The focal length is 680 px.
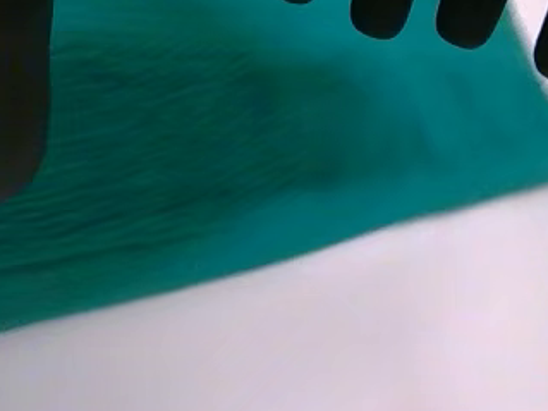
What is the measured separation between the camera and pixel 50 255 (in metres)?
0.17

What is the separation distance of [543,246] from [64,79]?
25.3 cm

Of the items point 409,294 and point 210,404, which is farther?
point 409,294

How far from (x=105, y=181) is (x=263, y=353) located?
0.07 metres

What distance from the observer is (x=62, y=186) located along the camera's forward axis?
172 mm

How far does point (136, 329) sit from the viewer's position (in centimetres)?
17.4

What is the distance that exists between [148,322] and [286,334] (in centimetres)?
4.7

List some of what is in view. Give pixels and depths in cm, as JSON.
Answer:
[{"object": "towel", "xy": [189, 131], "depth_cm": 20.2}]

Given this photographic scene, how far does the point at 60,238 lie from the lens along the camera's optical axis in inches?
6.61

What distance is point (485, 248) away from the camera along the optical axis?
0.30m

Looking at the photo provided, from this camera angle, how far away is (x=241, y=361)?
7.57 inches

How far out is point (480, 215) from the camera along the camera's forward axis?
0.30 meters

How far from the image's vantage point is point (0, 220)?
0.523 feet

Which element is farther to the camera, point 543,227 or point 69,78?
point 543,227

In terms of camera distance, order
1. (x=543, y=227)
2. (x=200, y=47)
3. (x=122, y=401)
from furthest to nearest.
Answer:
(x=543, y=227)
(x=200, y=47)
(x=122, y=401)

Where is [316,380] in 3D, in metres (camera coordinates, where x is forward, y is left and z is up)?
(0.208, -0.013, -0.053)

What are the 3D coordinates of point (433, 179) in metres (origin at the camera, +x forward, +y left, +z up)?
(0.285, -0.068, 0.011)

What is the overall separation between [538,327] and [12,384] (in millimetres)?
238
